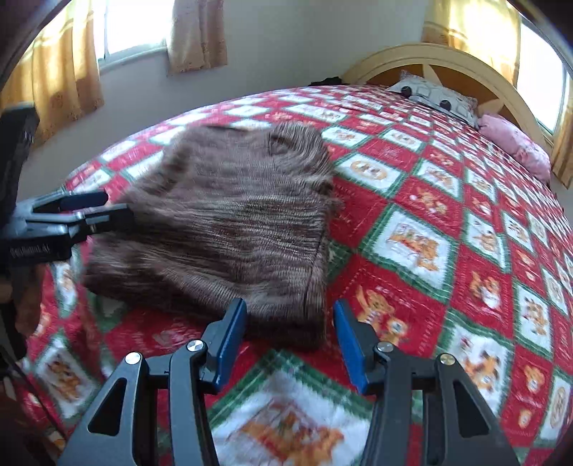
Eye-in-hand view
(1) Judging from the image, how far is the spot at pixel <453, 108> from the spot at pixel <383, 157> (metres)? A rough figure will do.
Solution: 1.22 m
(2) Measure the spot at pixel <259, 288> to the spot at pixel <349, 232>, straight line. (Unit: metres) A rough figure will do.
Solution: 0.10 m
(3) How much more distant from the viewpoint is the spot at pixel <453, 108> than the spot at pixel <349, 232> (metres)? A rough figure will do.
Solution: 0.65 m
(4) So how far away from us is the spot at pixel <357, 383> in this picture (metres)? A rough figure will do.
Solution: 0.07 m
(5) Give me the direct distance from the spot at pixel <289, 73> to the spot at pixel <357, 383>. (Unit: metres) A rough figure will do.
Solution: 2.18 m
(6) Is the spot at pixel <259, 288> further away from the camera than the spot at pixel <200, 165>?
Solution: no
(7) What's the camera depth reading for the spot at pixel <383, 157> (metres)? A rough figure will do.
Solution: 0.30 m
